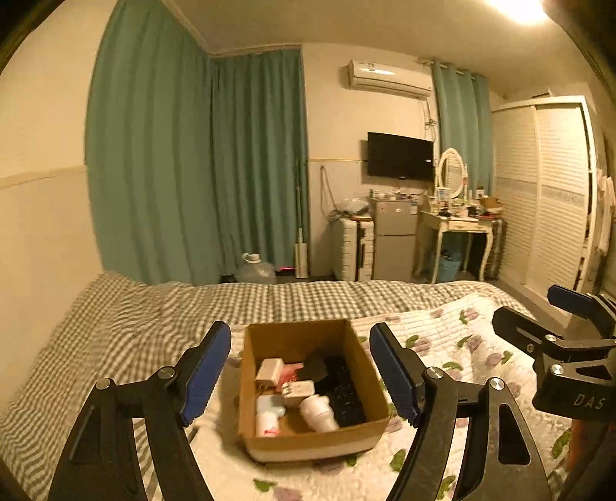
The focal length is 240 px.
What's the z-distance of the surface at (352, 138) from the camera?
200 cm
Is the distance from the camera to the surface at (426, 304) smaller than the distance from the camera to the surface at (434, 177)? Answer yes or no.
Yes
Estimate depth: the surface at (342, 199).
220 cm
the surface at (140, 98) vs the surface at (382, 185), which is further away
The surface at (382, 185)
Estimate depth: the surface at (220, 92).
183 cm
Quick check: how far is the surface at (426, 304) from the surface at (140, 98)?
163 cm
